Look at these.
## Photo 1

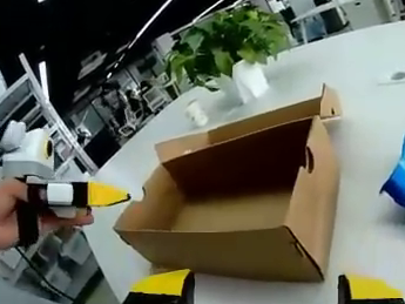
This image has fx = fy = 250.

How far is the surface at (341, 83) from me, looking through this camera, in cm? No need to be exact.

Roughly 49 cm from the viewpoint.

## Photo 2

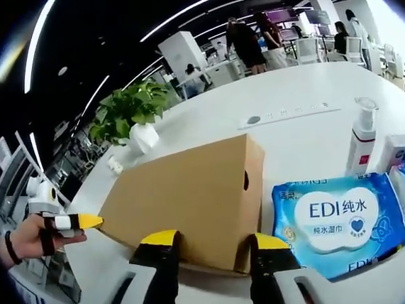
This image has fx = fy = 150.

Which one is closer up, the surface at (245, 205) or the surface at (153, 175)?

The surface at (245, 205) is nearer.

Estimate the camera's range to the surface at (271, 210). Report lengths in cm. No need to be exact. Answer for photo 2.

About 18 cm from the camera.

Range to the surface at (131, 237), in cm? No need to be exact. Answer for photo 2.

Around 14 cm.

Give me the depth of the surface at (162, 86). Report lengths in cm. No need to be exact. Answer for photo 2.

Somewhere near 59 cm.

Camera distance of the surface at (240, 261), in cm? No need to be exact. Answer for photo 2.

8 cm, roughly.

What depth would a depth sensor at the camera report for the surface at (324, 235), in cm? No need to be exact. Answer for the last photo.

It's 9 cm away.

